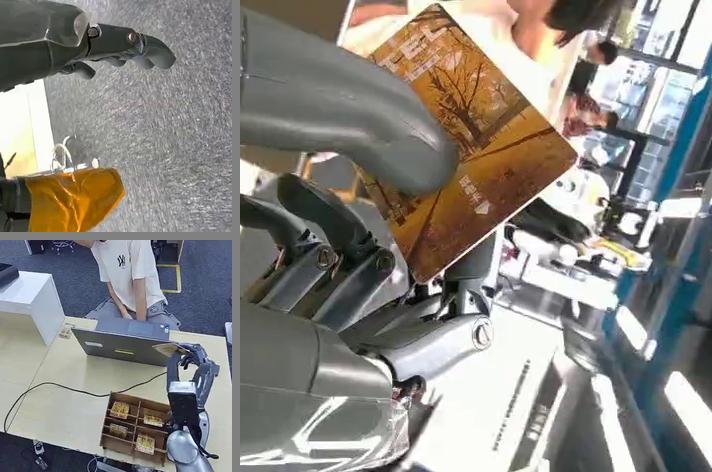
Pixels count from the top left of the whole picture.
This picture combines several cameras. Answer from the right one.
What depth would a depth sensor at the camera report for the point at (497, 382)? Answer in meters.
5.15

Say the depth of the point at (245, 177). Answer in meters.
0.58

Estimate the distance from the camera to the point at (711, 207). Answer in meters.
3.71

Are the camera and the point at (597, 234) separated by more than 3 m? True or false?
False.

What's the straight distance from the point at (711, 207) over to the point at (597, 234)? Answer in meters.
2.36

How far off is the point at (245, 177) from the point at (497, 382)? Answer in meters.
4.96

